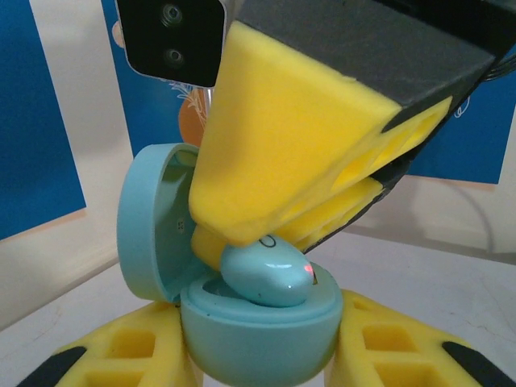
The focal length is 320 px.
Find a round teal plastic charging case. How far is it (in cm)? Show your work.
Pixel: (247, 344)
Opposite edges: (123, 187), (319, 372)
Span in pixels = sqrt((319 - 123)^2 + (372 - 187)^2) = 270 px
Real span: about 5.7 cm
Distance = focal length * real span / span in pixels = 320 * 5.7 / 270 = 6.8 cm
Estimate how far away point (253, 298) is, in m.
0.066
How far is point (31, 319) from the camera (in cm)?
50.7
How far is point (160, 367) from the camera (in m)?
0.056
